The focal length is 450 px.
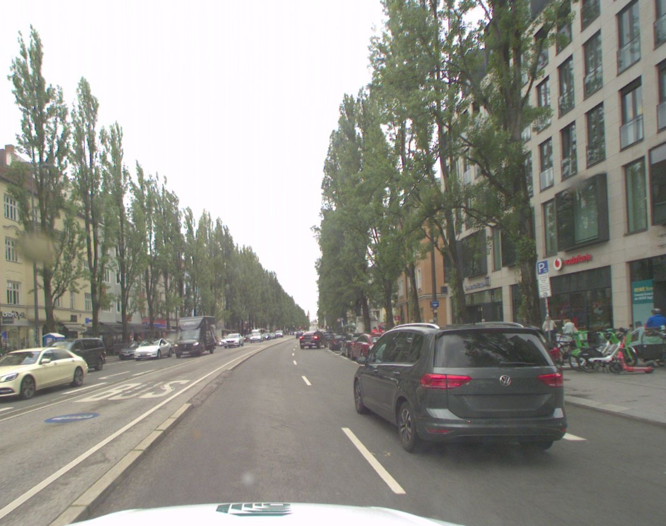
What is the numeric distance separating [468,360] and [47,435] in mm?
5949

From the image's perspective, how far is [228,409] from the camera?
8.62m

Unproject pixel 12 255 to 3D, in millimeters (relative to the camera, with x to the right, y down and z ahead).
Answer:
(-28238, -923, 36069)

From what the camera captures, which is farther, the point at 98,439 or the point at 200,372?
the point at 200,372

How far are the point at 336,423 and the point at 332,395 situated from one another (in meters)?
3.50

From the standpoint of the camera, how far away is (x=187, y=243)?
6852 cm

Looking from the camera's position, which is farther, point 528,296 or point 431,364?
point 528,296

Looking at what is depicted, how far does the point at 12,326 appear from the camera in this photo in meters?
34.5

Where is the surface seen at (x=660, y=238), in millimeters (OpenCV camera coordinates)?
(13075, -729, 21903)

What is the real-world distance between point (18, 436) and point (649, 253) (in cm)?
2444

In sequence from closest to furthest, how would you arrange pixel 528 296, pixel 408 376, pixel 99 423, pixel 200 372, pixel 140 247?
pixel 408 376
pixel 99 423
pixel 200 372
pixel 528 296
pixel 140 247

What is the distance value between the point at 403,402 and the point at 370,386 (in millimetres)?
1610

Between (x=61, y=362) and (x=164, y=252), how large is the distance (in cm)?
4385

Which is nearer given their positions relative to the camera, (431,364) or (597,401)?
(431,364)

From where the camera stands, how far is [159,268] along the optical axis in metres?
52.3

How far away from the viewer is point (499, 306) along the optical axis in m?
35.3

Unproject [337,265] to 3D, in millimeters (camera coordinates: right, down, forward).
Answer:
(153, 369, 56053)

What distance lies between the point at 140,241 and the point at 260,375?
35.4 meters

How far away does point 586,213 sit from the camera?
3559 cm

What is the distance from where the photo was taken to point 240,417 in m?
7.70

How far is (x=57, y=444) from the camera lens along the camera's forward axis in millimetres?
5392

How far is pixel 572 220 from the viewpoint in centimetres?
3727

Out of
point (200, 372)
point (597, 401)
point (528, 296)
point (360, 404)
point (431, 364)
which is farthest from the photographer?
point (528, 296)
